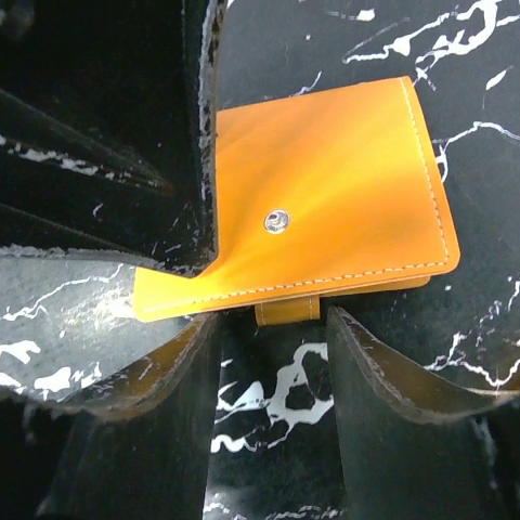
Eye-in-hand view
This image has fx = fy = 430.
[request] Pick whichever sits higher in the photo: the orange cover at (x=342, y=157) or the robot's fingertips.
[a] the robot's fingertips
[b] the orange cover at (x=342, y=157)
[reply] b
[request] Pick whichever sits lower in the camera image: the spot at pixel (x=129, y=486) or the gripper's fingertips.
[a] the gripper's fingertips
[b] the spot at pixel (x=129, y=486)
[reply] b
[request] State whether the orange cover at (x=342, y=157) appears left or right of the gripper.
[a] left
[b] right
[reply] b
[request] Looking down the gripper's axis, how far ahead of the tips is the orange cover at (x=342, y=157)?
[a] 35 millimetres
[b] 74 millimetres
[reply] a
